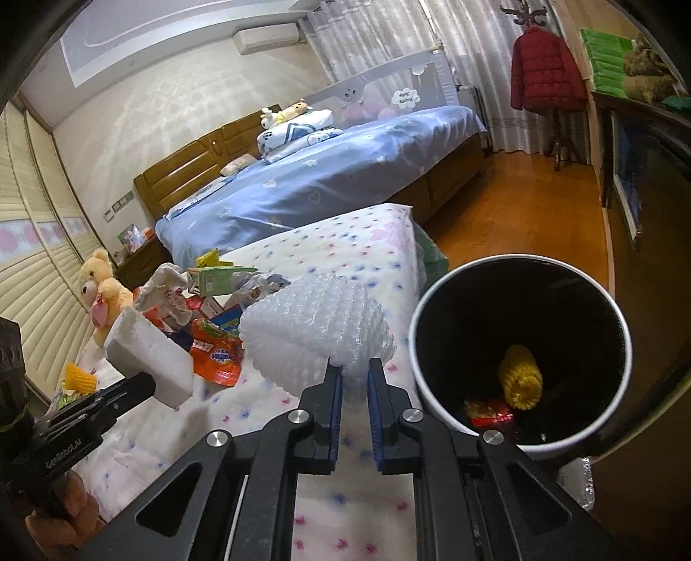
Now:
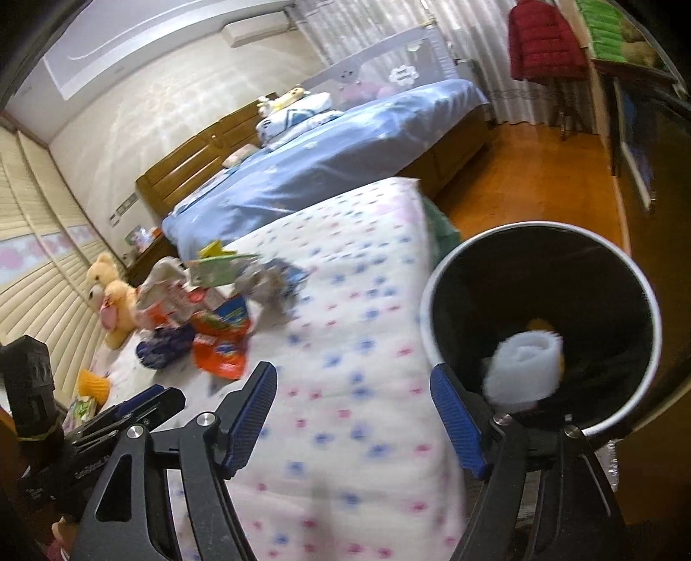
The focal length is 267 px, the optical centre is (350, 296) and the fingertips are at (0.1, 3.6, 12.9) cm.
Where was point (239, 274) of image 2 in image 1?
[239, 286]
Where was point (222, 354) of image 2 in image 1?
[218, 361]
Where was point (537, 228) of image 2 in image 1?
[520, 260]
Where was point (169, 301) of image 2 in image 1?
[168, 306]
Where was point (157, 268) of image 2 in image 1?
[159, 272]
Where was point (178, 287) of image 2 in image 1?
[177, 293]
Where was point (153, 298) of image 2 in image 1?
[152, 301]
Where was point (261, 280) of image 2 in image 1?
[260, 294]
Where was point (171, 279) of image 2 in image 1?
[171, 285]
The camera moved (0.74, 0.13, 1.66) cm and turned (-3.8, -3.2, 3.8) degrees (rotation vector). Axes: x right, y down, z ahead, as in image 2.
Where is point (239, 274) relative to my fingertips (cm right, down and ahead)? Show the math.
Match in image 1: (239, 286)
Lens distortion: small
With the camera's turn undone = (239, 286) rotated by (3.8, 3.2, -3.8) degrees = (255, 275)
Parallax in x = 255 - 239 = 16 px
Pixels from centre = 255 - 350 = -95 px
Depth = (focal length × move right - pixels from centre × move ahead) / parallax = (267 × 0.74 - (-95) × 1.66) / 16 = (197.58 - (-157.7)) / 16 = 355.28 / 16 = 22.2 cm
Right of the camera ≈ -9.8 cm
Down from the camera ≈ -1.9 cm
Offset = (right, down, depth) - fingertips = (-9.8, -1.9, 22.2) - (0.1, 3.6, 12.9) = (-9.9, -5.5, 9.3) cm
Between the fingers? no
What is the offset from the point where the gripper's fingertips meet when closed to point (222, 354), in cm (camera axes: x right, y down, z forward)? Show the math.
Match in image 1: (218, 361)
Lens distortion: too large to triangulate
Estimated depth ≈ 20.9 cm
Right of the camera ≈ -11.1 cm
Down from the camera ≈ 5.1 cm
Offset = (right, down, depth) - fingertips = (-11.1, 5.1, 20.9) - (0.1, 3.6, 12.9) = (-11.2, 1.5, 8.0) cm
Between the fingers? no
